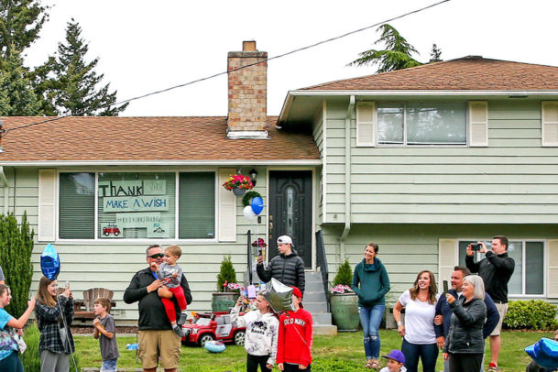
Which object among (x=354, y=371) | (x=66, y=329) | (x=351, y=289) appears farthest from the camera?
(x=351, y=289)

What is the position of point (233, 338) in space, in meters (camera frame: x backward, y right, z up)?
(-15.47, -0.74, -2.44)

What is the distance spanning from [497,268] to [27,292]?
409 inches

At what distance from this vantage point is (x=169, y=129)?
21.8 metres

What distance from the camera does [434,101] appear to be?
18850mm

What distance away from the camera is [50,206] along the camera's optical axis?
19.6 m

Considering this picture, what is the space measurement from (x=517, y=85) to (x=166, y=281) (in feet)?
35.8

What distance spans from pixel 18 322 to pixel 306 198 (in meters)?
11.2

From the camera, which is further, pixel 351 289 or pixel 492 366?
pixel 351 289

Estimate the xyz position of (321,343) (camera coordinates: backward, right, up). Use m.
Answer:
(-15.44, 0.67, -2.51)

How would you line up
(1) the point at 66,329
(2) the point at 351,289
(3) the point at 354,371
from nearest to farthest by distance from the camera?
(1) the point at 66,329 → (3) the point at 354,371 → (2) the point at 351,289

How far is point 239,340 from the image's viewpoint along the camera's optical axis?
1553cm

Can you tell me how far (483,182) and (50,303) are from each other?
11033 mm

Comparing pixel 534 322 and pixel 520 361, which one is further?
pixel 534 322

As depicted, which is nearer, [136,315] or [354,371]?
[354,371]

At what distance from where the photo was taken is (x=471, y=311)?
9.97 meters

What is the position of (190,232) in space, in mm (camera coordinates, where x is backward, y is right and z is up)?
(-19585, -1816, -943)

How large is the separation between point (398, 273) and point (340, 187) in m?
2.20

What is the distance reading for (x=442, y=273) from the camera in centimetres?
1929

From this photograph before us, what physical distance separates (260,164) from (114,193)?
3098mm

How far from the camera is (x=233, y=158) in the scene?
63.0 ft

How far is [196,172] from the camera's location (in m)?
19.7

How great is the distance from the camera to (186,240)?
19.5 m
